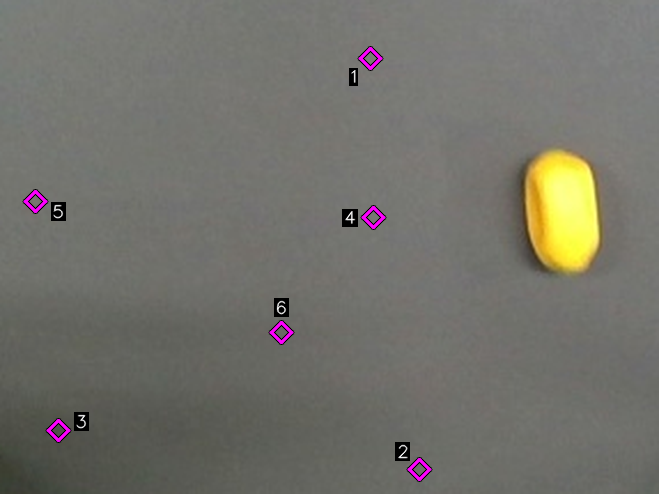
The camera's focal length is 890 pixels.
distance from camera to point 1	0.60 metres
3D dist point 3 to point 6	0.18 metres
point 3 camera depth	0.67 metres
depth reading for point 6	0.64 metres
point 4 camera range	0.62 metres
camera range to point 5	0.63 metres
